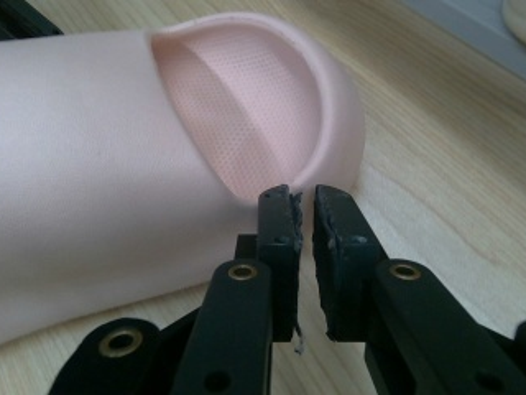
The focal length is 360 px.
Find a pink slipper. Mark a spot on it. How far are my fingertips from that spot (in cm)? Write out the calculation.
Where the fingertips would meet: pixel (301, 224), depth: about 11.2 cm
Pink slipper: pixel (115, 201), depth: about 9.9 cm
Forward = object depth - fingertip depth = 9.9 - 11.2 = -1.3 cm
Right of the fingertips: about -5.3 cm
Down from the fingertips: about -0.7 cm
Distance = sqrt(forward^2 + right^2 + down^2) = sqrt((-1.3)^2 + (-5.3)^2 + (-0.7)^2) = 5.5 cm
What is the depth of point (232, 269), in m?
0.07
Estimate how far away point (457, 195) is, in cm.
13.3
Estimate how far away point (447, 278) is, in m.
0.12
